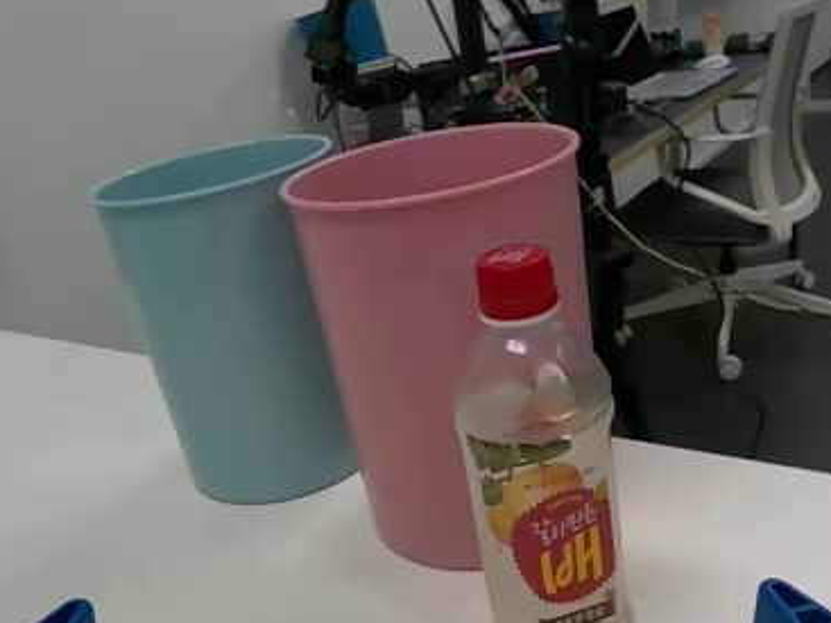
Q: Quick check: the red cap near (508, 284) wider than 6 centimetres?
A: No
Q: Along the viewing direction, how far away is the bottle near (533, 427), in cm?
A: 35.2 centimetres
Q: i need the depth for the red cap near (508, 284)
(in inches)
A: 13.6 inches
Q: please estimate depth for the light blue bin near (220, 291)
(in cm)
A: 54.8 centimetres
